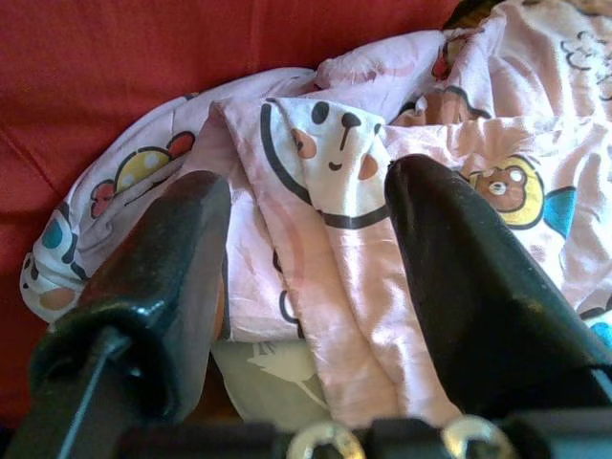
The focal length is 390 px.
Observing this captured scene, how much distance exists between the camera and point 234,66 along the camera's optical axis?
1.411 ft

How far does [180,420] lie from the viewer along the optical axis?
0.07 m

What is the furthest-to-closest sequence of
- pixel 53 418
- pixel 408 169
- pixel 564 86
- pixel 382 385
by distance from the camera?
pixel 564 86, pixel 382 385, pixel 408 169, pixel 53 418

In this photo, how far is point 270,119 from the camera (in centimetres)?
35.1

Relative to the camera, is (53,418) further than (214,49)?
No

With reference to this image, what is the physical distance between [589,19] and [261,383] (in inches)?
27.87

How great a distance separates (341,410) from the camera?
304 mm

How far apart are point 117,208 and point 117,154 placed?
2.16 inches

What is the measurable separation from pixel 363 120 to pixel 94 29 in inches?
8.85

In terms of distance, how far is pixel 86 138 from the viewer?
1.227ft

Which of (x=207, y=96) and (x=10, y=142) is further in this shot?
(x=207, y=96)

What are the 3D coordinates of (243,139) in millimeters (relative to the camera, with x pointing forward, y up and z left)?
(349, 81, 54)

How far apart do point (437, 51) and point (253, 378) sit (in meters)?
0.48

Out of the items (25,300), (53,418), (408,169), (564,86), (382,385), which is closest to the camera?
(53,418)

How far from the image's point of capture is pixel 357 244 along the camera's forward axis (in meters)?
0.32

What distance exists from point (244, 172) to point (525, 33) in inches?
19.49

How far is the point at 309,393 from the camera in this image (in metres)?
0.32

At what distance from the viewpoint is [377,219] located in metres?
0.32

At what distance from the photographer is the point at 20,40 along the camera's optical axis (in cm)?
24.9

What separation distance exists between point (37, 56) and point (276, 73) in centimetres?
26.0

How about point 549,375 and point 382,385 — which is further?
point 382,385

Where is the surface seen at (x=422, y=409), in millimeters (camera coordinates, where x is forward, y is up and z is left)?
(281, -137, -90)

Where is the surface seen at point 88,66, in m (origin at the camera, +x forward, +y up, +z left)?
(0.303, 0.129, 0.171)
